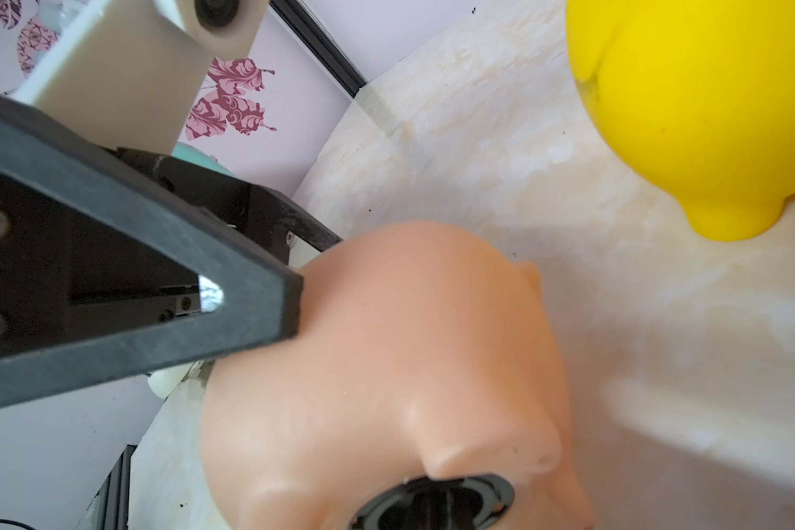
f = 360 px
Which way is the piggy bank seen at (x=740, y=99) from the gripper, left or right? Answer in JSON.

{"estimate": "right"}

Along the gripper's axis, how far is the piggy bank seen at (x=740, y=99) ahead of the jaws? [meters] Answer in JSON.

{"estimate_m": 0.038}

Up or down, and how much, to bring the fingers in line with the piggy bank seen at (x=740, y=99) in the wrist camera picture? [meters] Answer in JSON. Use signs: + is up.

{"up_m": 0.091}

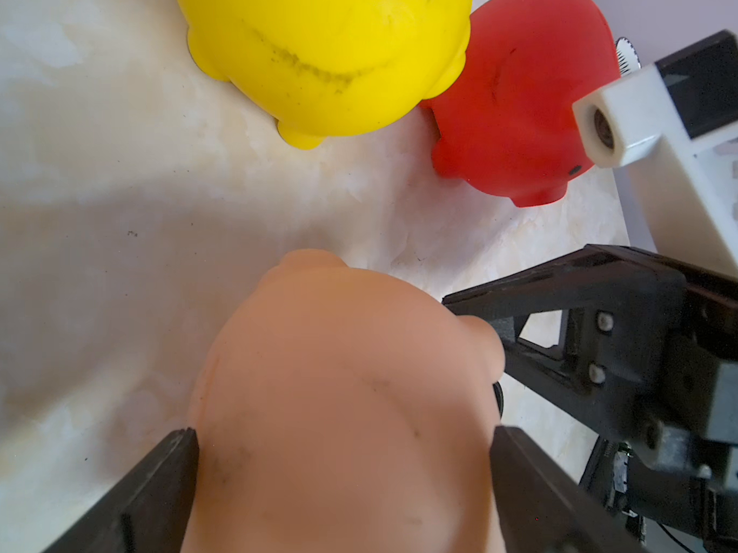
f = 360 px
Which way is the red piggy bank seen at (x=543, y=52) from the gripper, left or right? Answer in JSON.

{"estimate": "right"}

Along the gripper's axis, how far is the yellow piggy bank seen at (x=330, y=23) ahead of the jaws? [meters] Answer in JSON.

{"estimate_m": 0.064}

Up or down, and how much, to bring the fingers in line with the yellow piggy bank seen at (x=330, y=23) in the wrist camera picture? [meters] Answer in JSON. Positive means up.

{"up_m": 0.095}

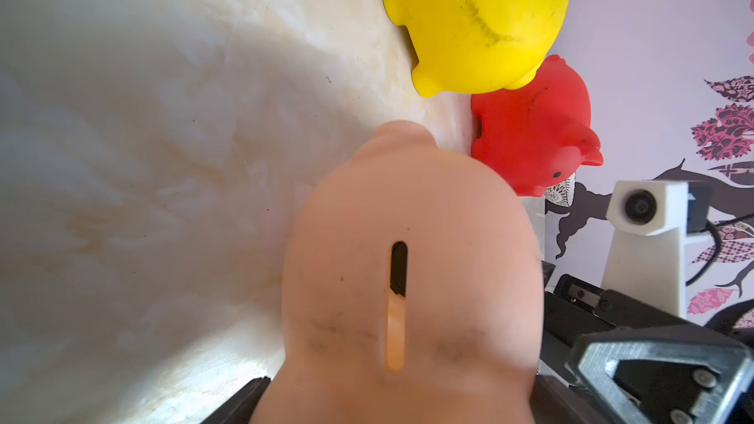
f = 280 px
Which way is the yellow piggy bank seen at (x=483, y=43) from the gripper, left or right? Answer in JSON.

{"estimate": "right"}

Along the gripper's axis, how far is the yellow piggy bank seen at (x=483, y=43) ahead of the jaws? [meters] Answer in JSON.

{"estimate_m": 0.129}

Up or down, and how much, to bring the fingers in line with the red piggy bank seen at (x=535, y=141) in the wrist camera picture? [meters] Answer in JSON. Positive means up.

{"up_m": 0.048}

